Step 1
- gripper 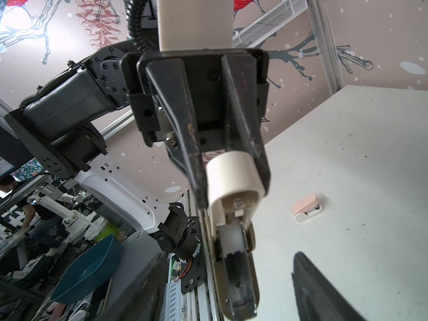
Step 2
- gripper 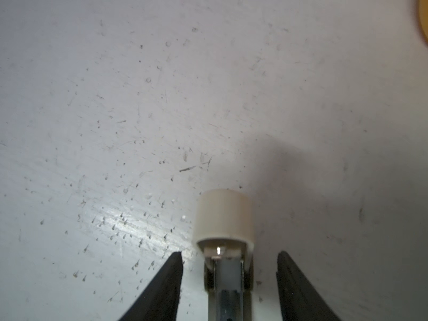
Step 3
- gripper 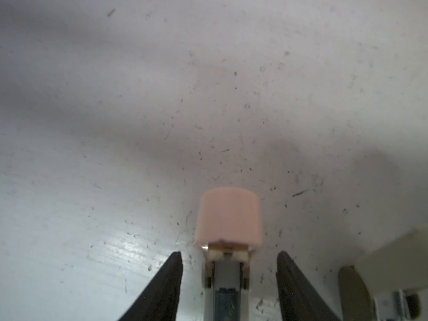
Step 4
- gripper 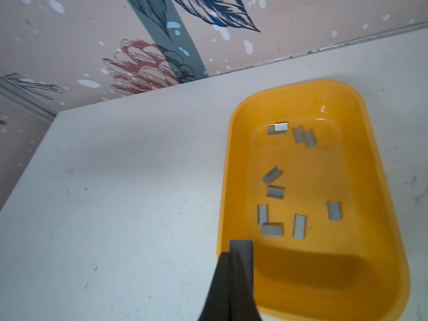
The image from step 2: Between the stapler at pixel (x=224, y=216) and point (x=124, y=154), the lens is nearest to the stapler at pixel (x=224, y=216).
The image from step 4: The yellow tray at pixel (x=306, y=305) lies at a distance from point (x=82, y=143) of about 604 mm.
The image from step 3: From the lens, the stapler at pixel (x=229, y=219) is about 53 mm away.
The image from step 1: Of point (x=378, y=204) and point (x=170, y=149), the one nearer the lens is point (x=170, y=149).
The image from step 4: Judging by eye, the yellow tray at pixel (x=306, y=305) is 162 mm from the camera.
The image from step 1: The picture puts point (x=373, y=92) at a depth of 550 mm.
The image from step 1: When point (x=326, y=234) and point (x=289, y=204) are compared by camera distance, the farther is point (x=289, y=204).
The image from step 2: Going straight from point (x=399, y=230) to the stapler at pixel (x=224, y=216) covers 132 mm.
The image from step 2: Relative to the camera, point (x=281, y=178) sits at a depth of 120 mm.
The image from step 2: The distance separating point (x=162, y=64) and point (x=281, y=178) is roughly 115 mm.
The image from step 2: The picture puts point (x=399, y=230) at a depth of 109 mm.
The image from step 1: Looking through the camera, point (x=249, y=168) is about 67 mm away.
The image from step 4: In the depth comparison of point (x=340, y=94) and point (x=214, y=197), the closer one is point (x=340, y=94).
